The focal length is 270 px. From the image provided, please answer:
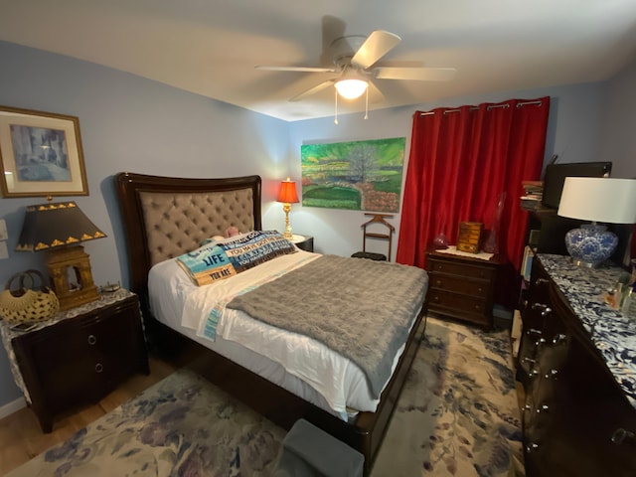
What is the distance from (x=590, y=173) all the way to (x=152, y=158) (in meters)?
3.44

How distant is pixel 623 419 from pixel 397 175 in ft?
9.27

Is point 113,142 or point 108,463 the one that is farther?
point 113,142

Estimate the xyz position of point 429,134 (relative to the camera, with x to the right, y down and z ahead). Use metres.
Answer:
(1.23, -1.14, 2.93)

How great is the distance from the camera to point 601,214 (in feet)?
4.60

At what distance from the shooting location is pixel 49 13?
4.43 ft

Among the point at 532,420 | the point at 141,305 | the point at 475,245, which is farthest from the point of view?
the point at 475,245

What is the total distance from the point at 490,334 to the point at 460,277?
61 cm

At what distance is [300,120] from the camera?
12.3 feet

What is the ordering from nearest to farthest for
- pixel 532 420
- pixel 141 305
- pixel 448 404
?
pixel 532 420 < pixel 448 404 < pixel 141 305

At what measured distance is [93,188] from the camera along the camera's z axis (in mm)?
2021

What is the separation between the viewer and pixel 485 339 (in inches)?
101

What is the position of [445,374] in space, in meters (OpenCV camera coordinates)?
(1.02, 1.08, 2.12)

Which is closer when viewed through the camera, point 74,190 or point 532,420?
point 532,420

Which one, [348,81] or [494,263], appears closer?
[348,81]

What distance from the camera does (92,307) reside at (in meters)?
1.78

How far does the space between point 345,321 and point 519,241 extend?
7.28 ft

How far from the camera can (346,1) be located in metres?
1.25

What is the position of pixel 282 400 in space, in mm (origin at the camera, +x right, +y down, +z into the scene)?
(-199, 918, 1504)

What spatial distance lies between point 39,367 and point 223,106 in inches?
103

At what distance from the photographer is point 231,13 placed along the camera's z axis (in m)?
1.36

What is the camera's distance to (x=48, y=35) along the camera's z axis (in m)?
1.55

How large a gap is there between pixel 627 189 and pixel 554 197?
31.6 inches
